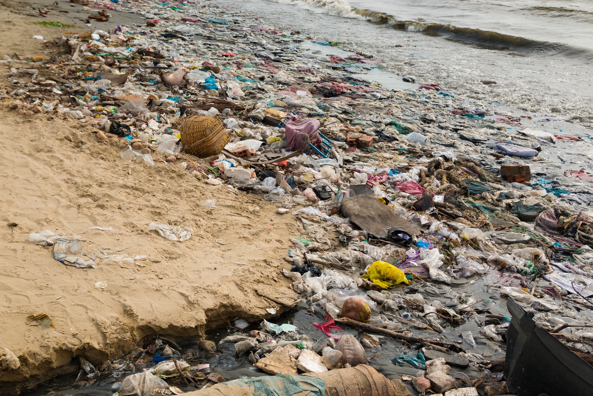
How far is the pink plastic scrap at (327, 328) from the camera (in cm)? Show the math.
Endpoints: (313, 322), (338, 340)
Actual size: about 24.5 cm
Size in pixels = sqrt((338 - 313)^2 + (340 - 322)^2) = 31 px
Focal length: about 380 px
Depth = focal length * actual size / size in pixels = 380 * 24.5 / 31 = 300.3 cm
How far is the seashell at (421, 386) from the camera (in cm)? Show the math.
Endpoints: (414, 377), (427, 389)
Actual size: about 11.7 cm
Size in pixels = sqrt((427 - 414)^2 + (389 - 377)^2) = 18 px
Depth = focal length * actual size / size in pixels = 380 * 11.7 / 18 = 247.0 cm
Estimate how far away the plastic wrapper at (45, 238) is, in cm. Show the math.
Endpoints: (29, 239), (58, 236)
Actual size: about 24.1 cm
Size in pixels = sqrt((58 - 29)^2 + (239 - 236)^2) = 29 px
Depth = focal length * actual size / size in pixels = 380 * 24.1 / 29 = 315.8 cm
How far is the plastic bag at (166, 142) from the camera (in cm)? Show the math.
Endpoints: (157, 141), (178, 141)
Actual size: about 30.0 cm
Size in pixels = 178 - 157 = 21 px
Depth = focal length * actual size / size in pixels = 380 * 30.0 / 21 = 542.9 cm
